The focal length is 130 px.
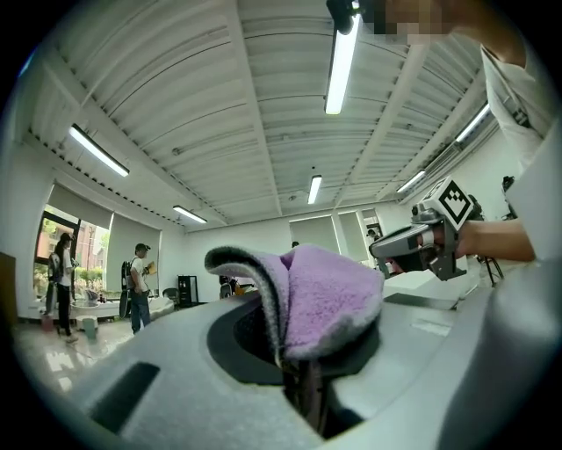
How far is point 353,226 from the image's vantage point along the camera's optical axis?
14.732 ft

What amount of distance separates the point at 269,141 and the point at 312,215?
3177 millimetres

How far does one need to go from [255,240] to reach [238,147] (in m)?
3.097

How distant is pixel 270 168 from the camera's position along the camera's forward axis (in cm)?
224.8

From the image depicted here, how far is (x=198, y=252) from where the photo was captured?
13.703 feet

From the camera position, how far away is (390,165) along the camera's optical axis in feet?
9.091

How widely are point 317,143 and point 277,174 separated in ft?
3.326

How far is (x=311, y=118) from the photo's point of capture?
5.220ft

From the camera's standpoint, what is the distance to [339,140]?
2006 millimetres

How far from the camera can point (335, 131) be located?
183.0cm

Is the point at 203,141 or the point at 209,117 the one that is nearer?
the point at 209,117

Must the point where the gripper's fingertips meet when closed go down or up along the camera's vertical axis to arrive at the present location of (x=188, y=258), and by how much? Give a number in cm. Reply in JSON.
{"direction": "down", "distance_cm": 132.6}

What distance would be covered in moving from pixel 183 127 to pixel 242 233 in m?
3.570

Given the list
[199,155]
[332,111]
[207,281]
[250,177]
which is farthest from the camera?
[207,281]

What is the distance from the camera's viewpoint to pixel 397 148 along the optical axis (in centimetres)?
218.8

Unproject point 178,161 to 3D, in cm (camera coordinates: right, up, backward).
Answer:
(-180.4, 101.1, -180.4)

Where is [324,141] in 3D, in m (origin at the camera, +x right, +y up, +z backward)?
(0.673, 1.348, -2.011)

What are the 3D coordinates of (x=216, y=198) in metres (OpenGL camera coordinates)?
(-1.717, 0.565, -3.117)

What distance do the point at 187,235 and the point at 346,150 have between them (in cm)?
560.7

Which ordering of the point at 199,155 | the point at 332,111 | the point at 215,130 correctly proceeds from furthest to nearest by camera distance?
the point at 199,155 > the point at 215,130 > the point at 332,111

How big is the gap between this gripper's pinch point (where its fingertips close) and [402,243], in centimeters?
17.9

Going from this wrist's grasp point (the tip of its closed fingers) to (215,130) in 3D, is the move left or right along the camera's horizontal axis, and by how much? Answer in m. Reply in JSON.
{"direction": "left", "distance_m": 0.966}

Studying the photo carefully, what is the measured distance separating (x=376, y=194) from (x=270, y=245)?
428.3cm

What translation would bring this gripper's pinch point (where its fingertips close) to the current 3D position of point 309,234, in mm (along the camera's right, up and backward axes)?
(839, -411, -4355)

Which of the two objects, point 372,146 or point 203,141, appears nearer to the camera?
point 203,141

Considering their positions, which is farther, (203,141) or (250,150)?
(250,150)

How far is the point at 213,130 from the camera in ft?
4.955
